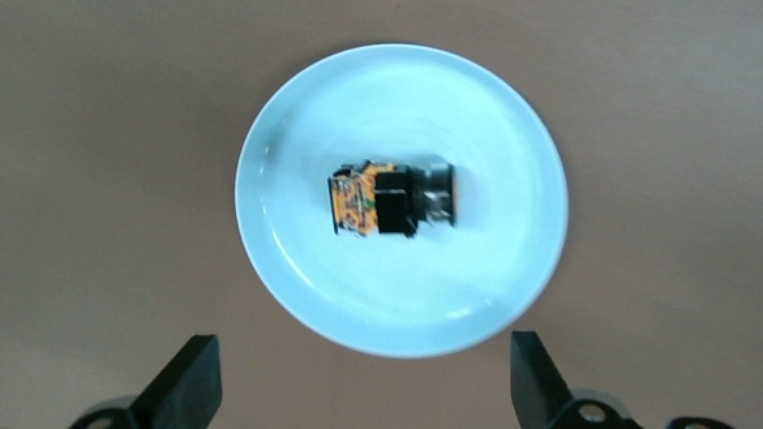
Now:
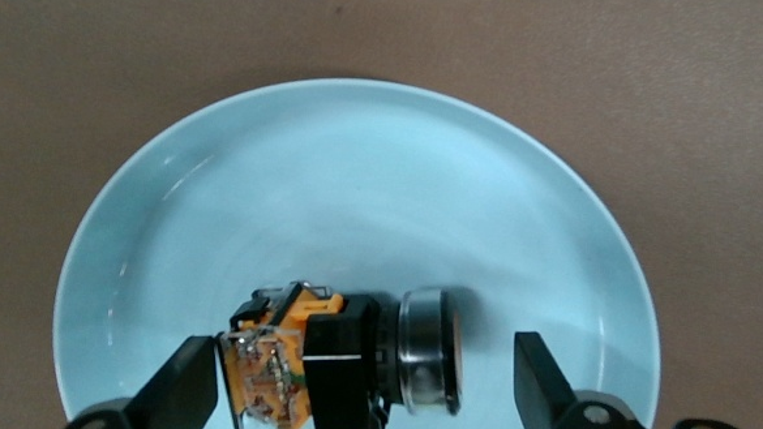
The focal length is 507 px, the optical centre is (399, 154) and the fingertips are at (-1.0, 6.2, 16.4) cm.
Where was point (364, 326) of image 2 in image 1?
[407, 177]
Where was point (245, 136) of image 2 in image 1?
[339, 77]
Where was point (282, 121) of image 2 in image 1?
[360, 69]
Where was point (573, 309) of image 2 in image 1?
[521, 182]
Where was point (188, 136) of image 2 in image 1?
[311, 75]
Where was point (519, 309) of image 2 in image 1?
[491, 179]
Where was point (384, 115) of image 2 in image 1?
[419, 65]
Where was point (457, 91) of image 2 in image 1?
[462, 52]
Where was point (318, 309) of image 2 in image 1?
[382, 169]
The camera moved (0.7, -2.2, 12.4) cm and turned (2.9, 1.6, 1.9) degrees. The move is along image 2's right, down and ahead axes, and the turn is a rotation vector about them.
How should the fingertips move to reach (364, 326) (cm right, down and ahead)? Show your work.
In image 1: (407, 177)
Lens distortion: small
Corrected for the turn = (407, 177) rotated by (-2.9, -1.6, -1.9) degrees = (394, 203)
Disparity in y = 203 - 326 = -123 px
Pixels from centre = 203 - 154 = 49 px
Depth = (focal length × move down - pixels from centre × move ahead) / disparity = (507 × (-2.2) - 49 × 12.4) / (-123) = (-1115.4 - 607.6) / (-123) = -1723 / (-123) = 14.0 cm
Right of the camera = (x - centre x) × depth / focal length = (364 - 399) × 14.0 / 507 = -1.0 cm
Down from the camera = (y - centre y) × depth / focal length = (326 - 154) × 14.0 / 507 = 4.7 cm
Offset = (right, down, depth) - fingertips = (-1.0, 4.7, 14.0) - (-1.0, 6.2, 16.4) = (0.0, -1.5, -2.4) cm
Between the fingers? maybe
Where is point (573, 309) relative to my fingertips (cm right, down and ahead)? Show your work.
In image 1: (521, 182)
Lens distortion: small
Corrected for the turn = (521, 182) rotated by (-2.9, -1.6, -1.9) degrees = (508, 204)
Disparity in y = 204 - 309 = -105 px
Pixels from centre = 204 - 154 = 50 px
Depth = (focal length × move down - pixels from centre × move ahead) / disparity = (507 × (-2.2) - 50 × 12.4) / (-105) = (-1115.4 - 620) / (-105) = -1735.4 / (-105) = 16.5 cm
Right of the camera = (x - centre x) × depth / focal length = (573 - 399) × 16.5 / 507 = 5.7 cm
Down from the camera = (y - centre y) × depth / focal length = (309 - 154) × 16.5 / 507 = 5.0 cm
Offset = (right, down, depth) - fingertips = (5.7, 5.0, 16.5) - (-1.0, 6.2, 16.4) = (6.7, -1.2, 0.1) cm
Between the fingers? no
